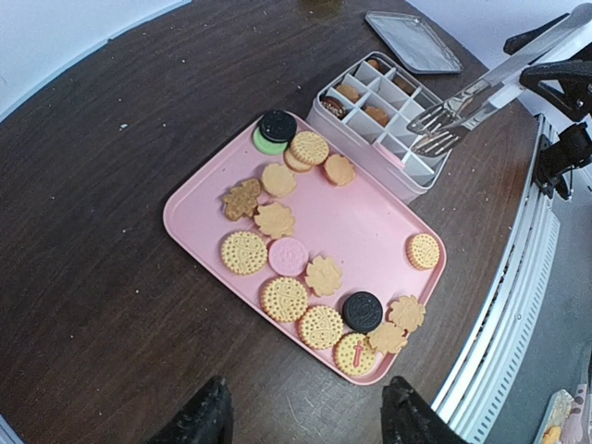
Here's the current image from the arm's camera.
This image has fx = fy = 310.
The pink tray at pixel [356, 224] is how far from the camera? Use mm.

374 millimeters

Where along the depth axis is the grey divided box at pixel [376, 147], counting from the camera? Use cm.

37.2 centimeters

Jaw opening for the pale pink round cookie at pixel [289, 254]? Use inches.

1.7 inches

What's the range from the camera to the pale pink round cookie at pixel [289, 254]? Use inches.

13.2 inches

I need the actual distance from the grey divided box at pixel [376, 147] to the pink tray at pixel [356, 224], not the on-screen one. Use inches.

3.9 inches

